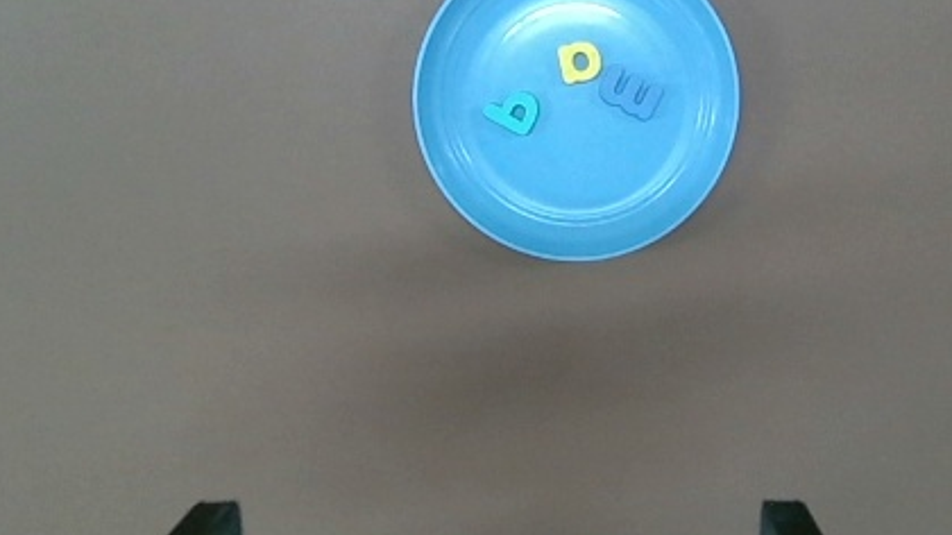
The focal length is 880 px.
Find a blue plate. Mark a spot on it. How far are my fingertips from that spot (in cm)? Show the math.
Where the fingertips would meet: pixel (505, 520), depth: about 16.4 cm
Blue plate: pixel (576, 87), depth: about 54.9 cm
Forward = object depth - fingertip depth = 54.9 - 16.4 = 38.5 cm
Right of the fingertips: about 2.1 cm
Down from the fingertips: about -12.5 cm
Total distance = sqrt(forward^2 + right^2 + down^2) = sqrt(38.5^2 + 2.1^2 + (-12.5)^2) = 40.5 cm
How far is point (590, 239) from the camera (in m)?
0.55
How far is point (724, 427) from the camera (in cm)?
59.5
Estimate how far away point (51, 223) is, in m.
0.57
